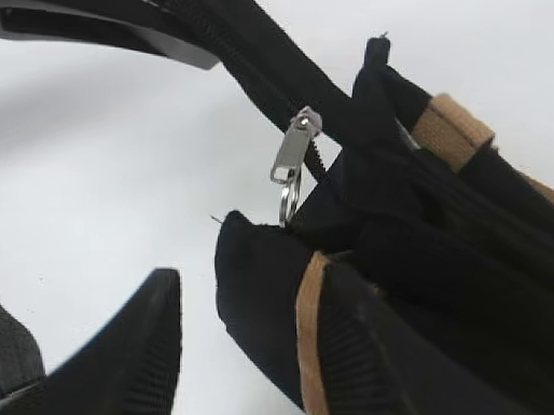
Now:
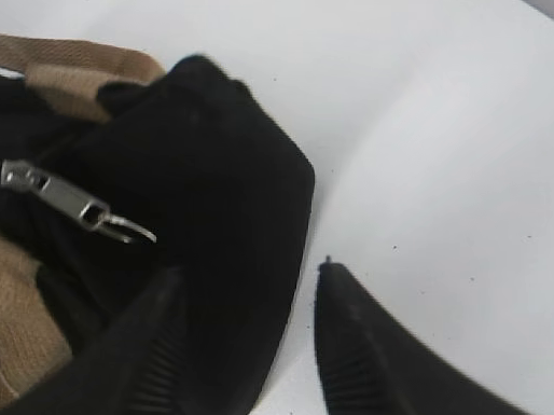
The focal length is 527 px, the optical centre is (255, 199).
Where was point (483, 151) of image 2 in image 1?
out of view
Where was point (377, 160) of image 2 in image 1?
out of view
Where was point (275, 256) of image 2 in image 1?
out of view
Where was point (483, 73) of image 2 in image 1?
out of view
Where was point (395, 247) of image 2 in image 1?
out of view
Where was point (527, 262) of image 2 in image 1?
out of view
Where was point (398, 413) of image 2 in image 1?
on the gripper
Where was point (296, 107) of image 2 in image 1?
out of view
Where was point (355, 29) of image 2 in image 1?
out of view
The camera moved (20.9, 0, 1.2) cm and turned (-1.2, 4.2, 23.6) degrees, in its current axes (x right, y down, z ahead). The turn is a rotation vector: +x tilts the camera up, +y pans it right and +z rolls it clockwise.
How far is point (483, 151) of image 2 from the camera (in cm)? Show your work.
Same point in image 1: out of view, so can't triangulate
Depth ≈ 30.7 cm
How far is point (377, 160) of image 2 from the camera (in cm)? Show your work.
Same point in image 1: out of view, so can't triangulate
Depth ≈ 31.9 cm
